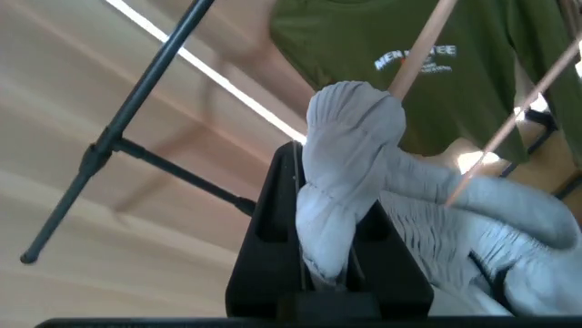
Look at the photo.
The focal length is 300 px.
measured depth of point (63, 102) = 54.6 cm
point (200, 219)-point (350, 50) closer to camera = Point (350, 50)
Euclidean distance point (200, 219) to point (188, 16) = 54.7 cm
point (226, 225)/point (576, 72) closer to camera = Point (576, 72)
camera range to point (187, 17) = 41.1 cm
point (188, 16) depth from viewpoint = 41.0 cm
